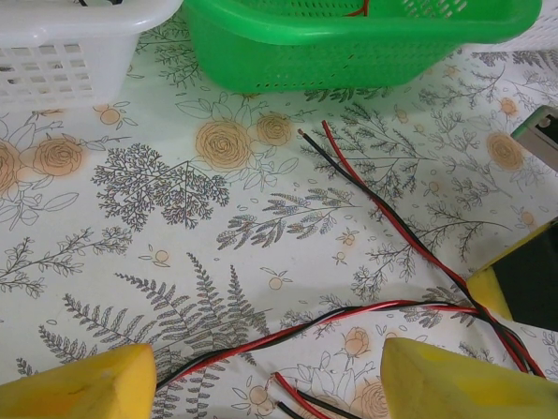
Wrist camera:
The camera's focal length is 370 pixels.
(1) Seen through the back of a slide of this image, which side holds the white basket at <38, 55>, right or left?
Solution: right
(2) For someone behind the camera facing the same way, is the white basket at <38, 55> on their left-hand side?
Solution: yes
